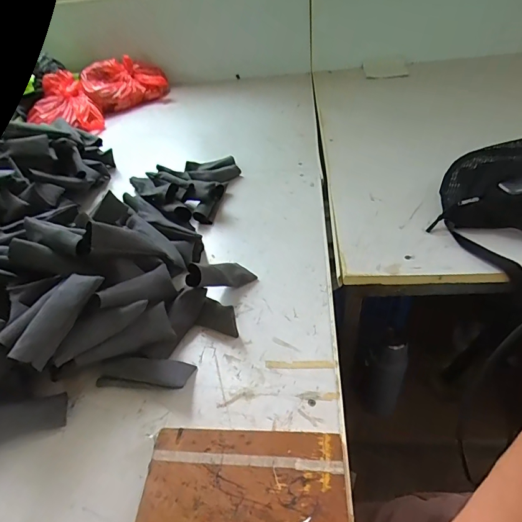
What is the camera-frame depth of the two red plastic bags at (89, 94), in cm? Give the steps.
Edges: (27, 115), (169, 83)
Real span across the line of sight ≈ 38.3 cm
Span in the image = √((169 - 27)² + (115 - 83)²) = 146 px
Focal length ≈ 380 px
Depth = focal length · real span / span in the image = 380 · 38.3 / 146 = 99.7 cm
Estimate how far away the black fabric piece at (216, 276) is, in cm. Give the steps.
Edges: (185, 276), (257, 277)
Real span across the line of sight ≈ 9.4 cm
Span in the image = √((257 - 185)² + (277 - 276)²) = 72 px
Depth = focal length · real span / span in the image = 380 · 9.4 / 72 = 49.6 cm
